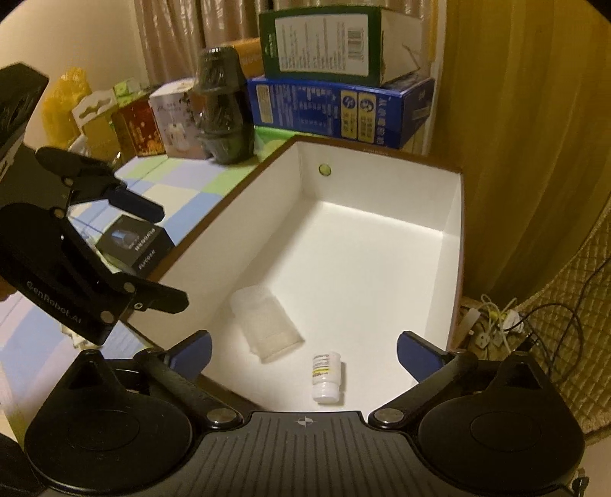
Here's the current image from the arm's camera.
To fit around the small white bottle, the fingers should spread 1.1in.
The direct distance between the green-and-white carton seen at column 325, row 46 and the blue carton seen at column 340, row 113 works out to 4.3in.
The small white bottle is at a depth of 10.0in.
